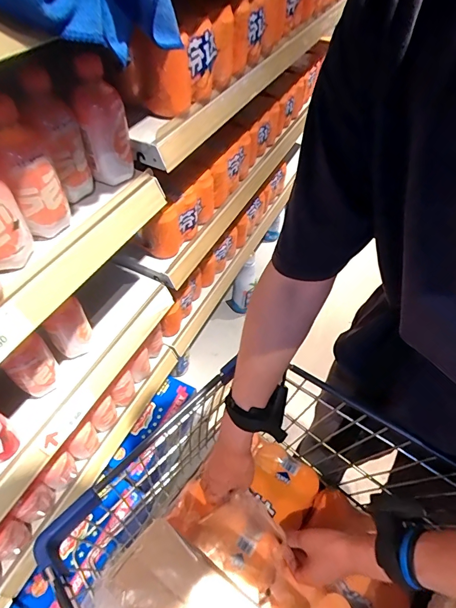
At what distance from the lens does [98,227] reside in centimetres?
48.9

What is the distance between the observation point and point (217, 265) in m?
1.070

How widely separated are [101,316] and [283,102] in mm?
799

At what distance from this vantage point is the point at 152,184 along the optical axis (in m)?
0.555

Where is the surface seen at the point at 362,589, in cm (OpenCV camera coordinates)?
(21.2, 44.9, 58.1)

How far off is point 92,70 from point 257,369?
0.397m

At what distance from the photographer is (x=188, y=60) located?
52.9cm

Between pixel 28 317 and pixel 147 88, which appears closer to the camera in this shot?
pixel 28 317

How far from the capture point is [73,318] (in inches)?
22.49

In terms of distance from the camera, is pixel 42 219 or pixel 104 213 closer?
pixel 42 219

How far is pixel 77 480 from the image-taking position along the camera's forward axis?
29.60 inches

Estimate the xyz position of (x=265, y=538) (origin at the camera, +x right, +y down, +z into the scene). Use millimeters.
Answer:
(62, 384, 606)

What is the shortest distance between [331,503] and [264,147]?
0.866 metres

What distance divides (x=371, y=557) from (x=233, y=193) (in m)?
0.758

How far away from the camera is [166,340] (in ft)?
3.114

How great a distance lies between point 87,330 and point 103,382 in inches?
4.13

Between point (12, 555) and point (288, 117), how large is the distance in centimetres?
123.7

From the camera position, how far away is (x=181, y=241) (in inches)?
30.62

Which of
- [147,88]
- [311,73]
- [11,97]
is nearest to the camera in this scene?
[11,97]

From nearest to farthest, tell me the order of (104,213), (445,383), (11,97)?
(11,97) < (445,383) < (104,213)

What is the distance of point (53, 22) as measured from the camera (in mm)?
284

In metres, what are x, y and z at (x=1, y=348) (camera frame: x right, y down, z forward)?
(-0.243, 0.047, 0.396)
